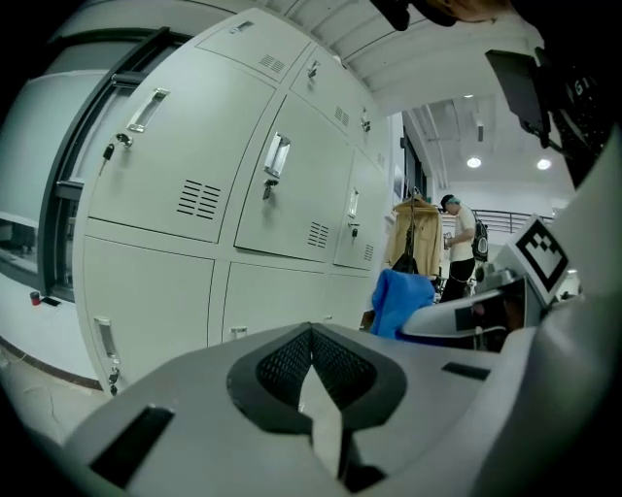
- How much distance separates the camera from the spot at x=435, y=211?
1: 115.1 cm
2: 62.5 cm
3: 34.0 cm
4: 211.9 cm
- 1
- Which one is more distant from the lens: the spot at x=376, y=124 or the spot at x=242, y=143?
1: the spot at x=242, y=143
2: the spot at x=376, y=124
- 2
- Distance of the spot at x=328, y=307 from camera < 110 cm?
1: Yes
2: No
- 1
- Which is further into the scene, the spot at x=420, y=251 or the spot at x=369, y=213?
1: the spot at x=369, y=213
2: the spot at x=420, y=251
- 2
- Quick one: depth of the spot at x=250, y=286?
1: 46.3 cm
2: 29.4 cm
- 2
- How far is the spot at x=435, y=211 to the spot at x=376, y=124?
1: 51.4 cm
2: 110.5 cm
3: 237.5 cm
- 2
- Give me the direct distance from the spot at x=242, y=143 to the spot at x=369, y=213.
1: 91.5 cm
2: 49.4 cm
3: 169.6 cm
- 2
